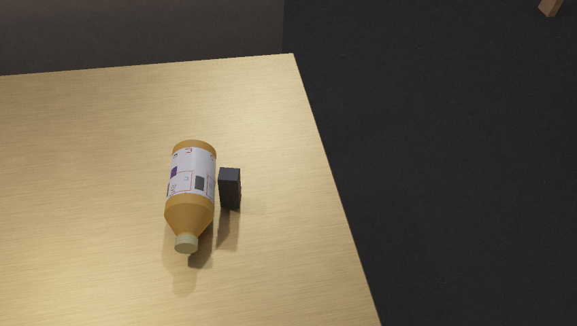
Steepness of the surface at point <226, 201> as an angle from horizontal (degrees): 90 deg
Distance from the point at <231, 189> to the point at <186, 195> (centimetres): 6.4cm
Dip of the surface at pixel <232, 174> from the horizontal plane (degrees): 0 deg
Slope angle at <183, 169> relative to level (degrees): 15 deg
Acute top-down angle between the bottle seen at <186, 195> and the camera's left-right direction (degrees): 86 deg
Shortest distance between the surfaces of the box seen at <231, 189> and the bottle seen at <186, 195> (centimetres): 0.7cm
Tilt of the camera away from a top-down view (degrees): 39 deg
